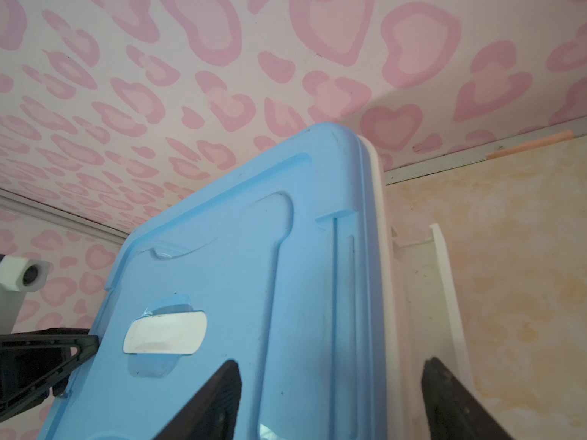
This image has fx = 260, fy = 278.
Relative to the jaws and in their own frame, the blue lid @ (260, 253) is 3.9 cm left, 0.5 cm up and 7.0 cm forward.
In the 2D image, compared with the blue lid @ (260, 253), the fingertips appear lower.
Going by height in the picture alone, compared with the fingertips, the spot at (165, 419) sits lower.
